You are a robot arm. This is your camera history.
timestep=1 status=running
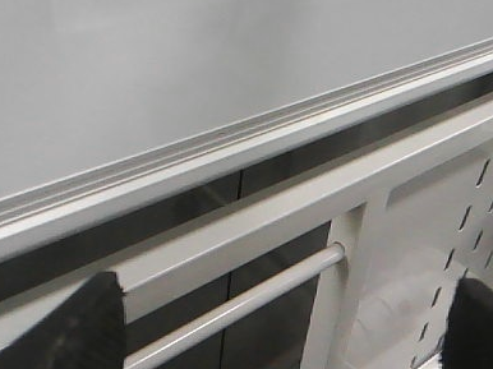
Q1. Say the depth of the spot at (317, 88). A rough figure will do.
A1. Looks like 0.25 m.

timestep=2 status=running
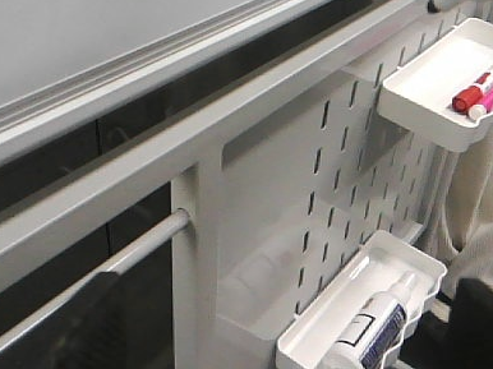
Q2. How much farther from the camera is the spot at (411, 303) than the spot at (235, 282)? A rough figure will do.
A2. Estimated 0.17 m.

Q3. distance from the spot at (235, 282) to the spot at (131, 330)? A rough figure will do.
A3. Approximately 0.09 m.

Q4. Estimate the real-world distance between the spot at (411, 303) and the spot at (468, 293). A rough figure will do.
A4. Looks like 0.53 m.

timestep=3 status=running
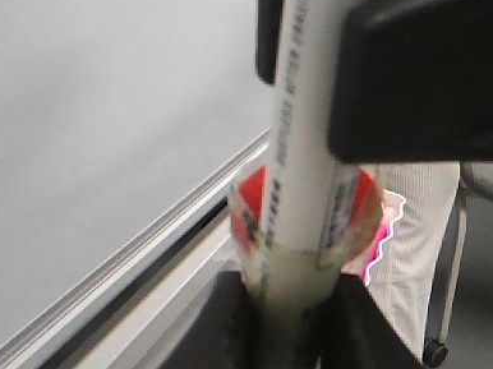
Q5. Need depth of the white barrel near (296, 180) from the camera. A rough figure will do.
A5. Looks like 0.11 m.

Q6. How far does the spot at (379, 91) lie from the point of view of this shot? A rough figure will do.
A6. Somewhere near 0.09 m.

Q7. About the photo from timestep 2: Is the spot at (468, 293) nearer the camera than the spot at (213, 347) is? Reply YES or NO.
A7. YES

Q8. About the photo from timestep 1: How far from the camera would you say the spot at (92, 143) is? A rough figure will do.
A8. 0.20 m from the camera.

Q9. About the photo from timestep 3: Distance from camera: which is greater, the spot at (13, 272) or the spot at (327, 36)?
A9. Probably the spot at (13, 272).

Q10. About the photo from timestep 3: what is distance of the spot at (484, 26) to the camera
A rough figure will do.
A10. Around 0.08 m.

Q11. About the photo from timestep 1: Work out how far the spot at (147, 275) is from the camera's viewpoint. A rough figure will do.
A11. Its depth is about 0.24 m.

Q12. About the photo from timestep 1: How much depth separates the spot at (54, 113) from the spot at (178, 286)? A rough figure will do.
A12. 0.06 m.

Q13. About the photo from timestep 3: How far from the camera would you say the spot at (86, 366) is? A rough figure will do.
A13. 0.30 m, roughly.

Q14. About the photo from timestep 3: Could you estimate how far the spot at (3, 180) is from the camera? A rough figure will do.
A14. Maybe 0.21 m.

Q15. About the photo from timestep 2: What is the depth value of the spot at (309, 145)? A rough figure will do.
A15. Somewhere near 0.45 m.

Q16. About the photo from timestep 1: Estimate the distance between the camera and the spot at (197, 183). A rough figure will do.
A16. Close to 0.23 m.

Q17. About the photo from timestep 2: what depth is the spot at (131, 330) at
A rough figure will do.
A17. Somewhere near 0.38 m.

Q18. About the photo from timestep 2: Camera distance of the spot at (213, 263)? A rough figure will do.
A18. It's roughly 0.38 m from the lens.

